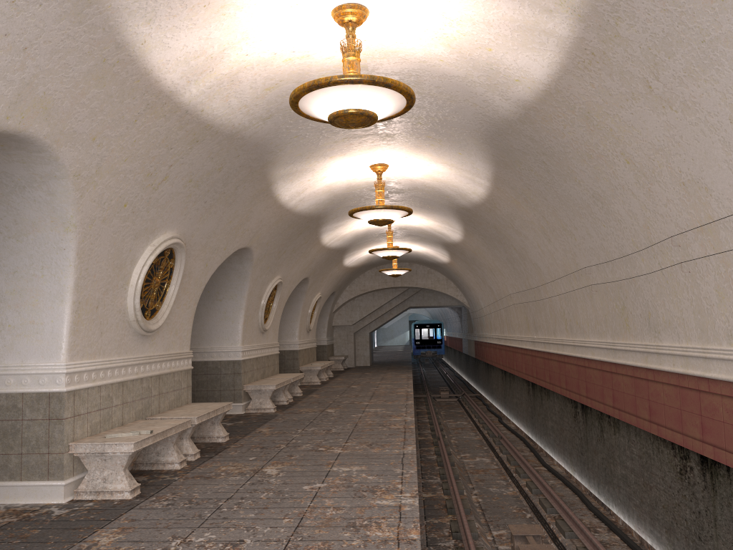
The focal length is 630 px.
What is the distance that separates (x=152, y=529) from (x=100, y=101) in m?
3.24

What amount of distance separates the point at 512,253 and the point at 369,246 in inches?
284

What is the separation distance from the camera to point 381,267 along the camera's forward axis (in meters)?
24.3

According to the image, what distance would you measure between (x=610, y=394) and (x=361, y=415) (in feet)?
14.6

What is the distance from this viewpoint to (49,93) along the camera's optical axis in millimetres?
4304

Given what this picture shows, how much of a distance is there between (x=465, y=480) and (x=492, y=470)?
3.21 ft

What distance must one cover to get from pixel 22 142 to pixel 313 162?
15.9ft

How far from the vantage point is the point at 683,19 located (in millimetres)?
3700

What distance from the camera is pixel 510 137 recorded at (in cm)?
713

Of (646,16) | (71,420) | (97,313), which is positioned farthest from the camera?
(97,313)

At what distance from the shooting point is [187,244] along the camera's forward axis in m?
7.96

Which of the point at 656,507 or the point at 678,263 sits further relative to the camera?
the point at 656,507

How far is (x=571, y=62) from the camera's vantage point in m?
4.93

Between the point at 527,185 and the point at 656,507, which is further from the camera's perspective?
the point at 527,185

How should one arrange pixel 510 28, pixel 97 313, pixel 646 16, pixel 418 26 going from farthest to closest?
pixel 97 313 > pixel 418 26 > pixel 510 28 > pixel 646 16

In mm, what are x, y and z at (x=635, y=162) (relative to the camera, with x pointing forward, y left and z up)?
(5422, -2296, 957)

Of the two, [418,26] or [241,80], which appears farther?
[241,80]

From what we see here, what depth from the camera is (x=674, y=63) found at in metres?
4.06

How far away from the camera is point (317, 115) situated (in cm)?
512

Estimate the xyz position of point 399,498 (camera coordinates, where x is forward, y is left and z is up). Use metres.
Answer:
(5.46, -0.29, -1.92)

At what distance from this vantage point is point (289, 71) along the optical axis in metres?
6.04

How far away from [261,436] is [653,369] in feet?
17.1

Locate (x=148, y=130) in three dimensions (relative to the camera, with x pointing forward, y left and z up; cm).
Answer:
(559, 192, 127)
